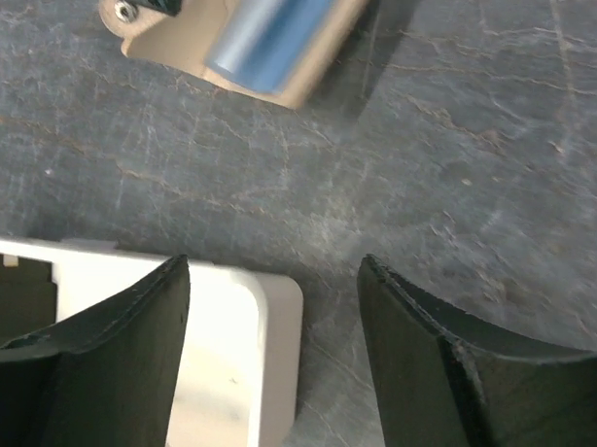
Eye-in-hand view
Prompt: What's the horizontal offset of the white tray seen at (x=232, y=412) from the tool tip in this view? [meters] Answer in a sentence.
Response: For the fingers to line up with the white tray seen at (x=232, y=412), the hand should shift 0.023 m to the left.

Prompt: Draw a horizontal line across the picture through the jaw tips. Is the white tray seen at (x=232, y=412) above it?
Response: No.

